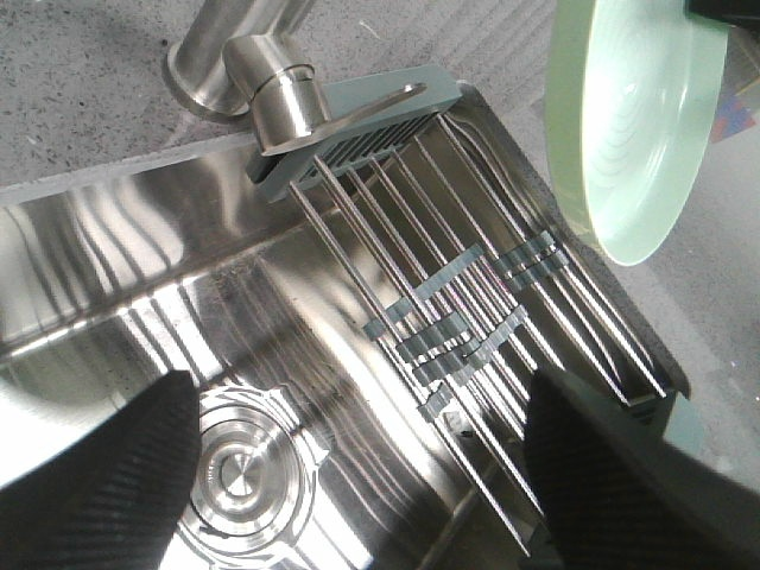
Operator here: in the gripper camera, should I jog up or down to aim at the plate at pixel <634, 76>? Go up to aim at the plate at pixel <634, 76>.
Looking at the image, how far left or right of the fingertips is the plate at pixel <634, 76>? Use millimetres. 130 millimetres right or so.
